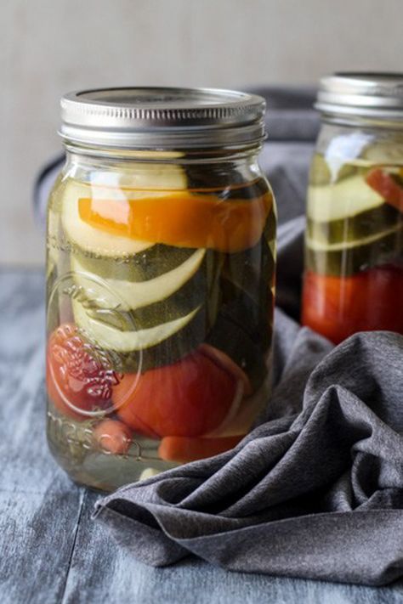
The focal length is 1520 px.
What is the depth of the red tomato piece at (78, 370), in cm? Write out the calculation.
Edge pixels: (71, 325), (71, 415)
Actual span: about 4.0 cm
Span in pixels = 415 - 325 = 90 px
Depth = focal length * actual span / span in pixels = 1520 * 4.0 / 90 = 67.6 cm
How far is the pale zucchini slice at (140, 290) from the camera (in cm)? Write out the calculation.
Edge pixels: (75, 278), (204, 255)
Actual span: about 5.5 cm
Span in pixels = sqrt((204 - 75)^2 + (278 - 255)^2) = 131 px
Depth = focal length * actual span / span in pixels = 1520 * 5.5 / 131 = 63.8 cm
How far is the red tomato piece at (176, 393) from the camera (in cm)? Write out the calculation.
Edge pixels: (118, 417), (242, 376)
Actual span: about 5.6 cm
Span in pixels = sqrt((242 - 118)^2 + (417 - 376)^2) = 131 px
Depth = focal length * actual span / span in pixels = 1520 * 5.6 / 131 = 65.0 cm
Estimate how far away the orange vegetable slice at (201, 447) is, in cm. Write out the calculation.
Edge pixels: (158, 448), (235, 446)
Actual span: about 3.3 cm
Span in pixels = sqrt((235 - 158)^2 + (448 - 446)^2) = 77 px
Depth = focal length * actual span / span in pixels = 1520 * 3.3 / 77 = 65.1 cm
